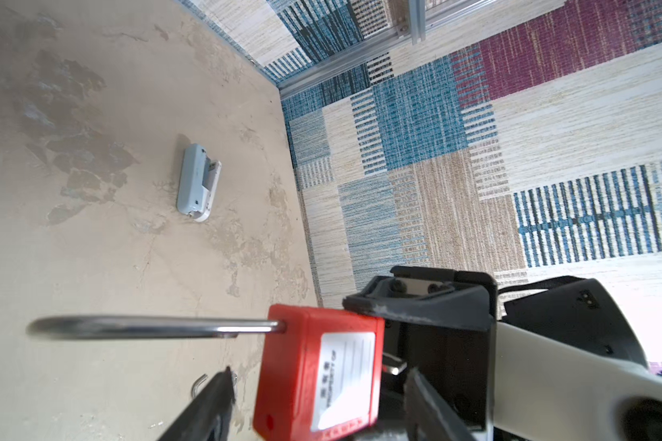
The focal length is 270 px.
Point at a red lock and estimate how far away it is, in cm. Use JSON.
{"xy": [322, 361], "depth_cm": 9.2}
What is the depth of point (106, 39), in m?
0.332
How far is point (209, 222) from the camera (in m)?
0.433
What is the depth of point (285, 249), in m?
0.640
